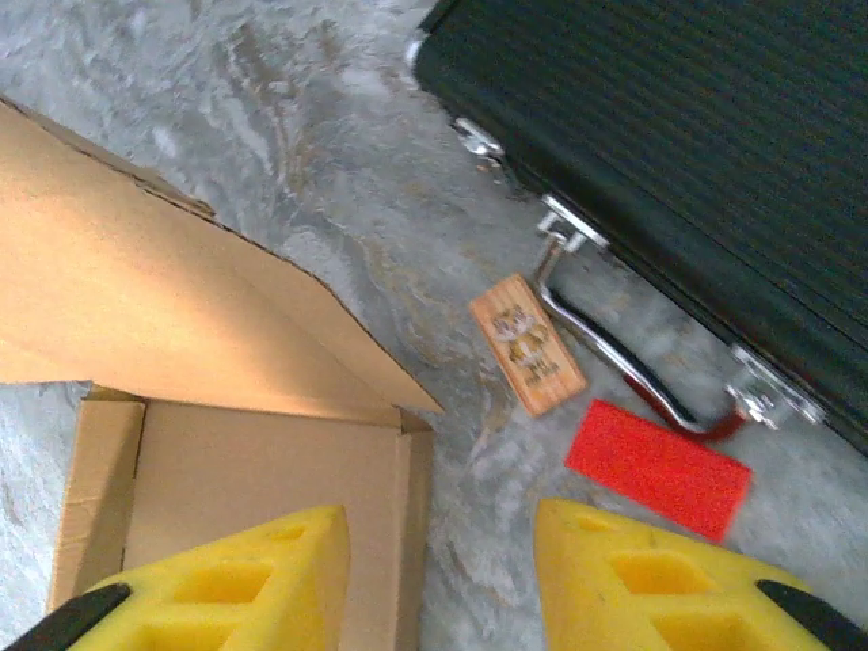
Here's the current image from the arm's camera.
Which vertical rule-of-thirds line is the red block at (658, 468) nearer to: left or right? Right
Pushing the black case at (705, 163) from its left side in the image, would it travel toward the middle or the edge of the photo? The edge
